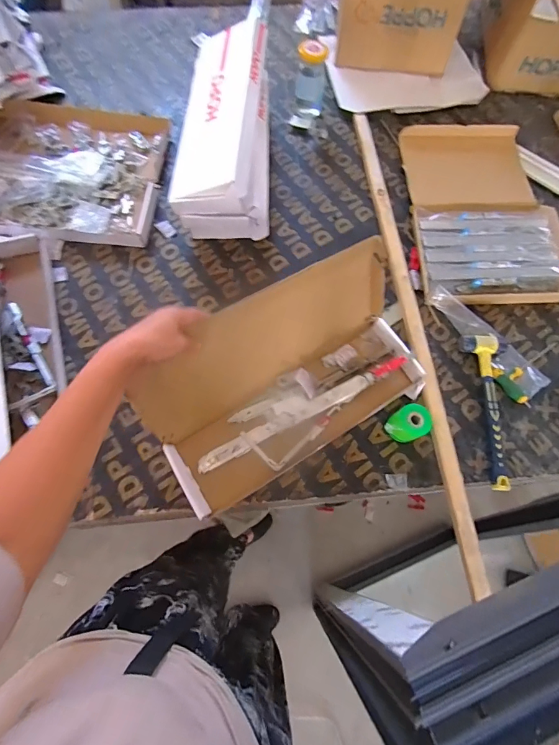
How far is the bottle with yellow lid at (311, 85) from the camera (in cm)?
81.5
